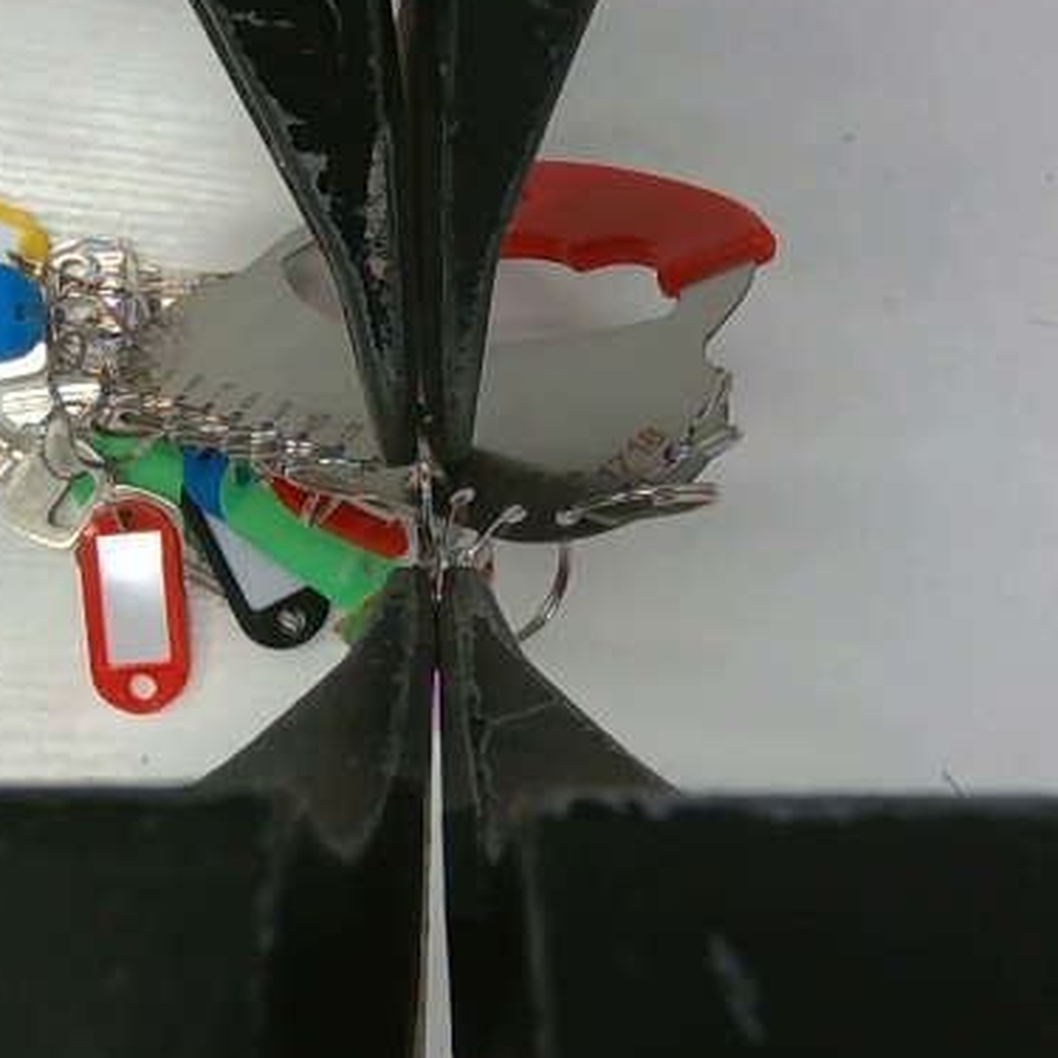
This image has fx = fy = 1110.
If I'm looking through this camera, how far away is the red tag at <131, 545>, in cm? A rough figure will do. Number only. 25
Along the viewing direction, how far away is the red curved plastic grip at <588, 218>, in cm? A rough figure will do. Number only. 18
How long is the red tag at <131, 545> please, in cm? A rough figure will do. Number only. 5
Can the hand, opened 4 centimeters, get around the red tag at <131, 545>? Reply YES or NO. YES
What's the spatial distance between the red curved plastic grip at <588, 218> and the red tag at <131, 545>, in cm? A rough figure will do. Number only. 13
